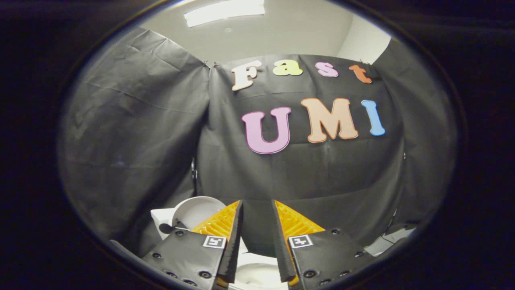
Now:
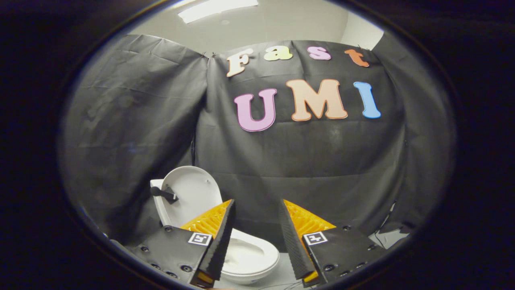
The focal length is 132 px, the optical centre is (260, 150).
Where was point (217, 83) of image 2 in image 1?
[221, 97]
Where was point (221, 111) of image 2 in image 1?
[225, 129]
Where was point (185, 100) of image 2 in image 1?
[186, 114]
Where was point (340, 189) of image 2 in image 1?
[352, 205]
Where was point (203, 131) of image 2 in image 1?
[206, 152]
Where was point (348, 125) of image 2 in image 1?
[358, 144]
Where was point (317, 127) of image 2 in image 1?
[331, 148]
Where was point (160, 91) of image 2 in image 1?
[158, 101]
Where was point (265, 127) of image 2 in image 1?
[278, 150]
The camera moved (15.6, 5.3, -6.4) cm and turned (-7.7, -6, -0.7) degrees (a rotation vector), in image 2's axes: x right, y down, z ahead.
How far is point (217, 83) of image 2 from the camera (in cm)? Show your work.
Same point in image 1: (221, 97)
Lens distortion: too large to triangulate
Estimated depth ≈ 95.3 cm
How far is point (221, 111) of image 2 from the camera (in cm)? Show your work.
Same point in image 1: (225, 129)
Lens distortion: too large to triangulate
Estimated depth ≈ 92.7 cm
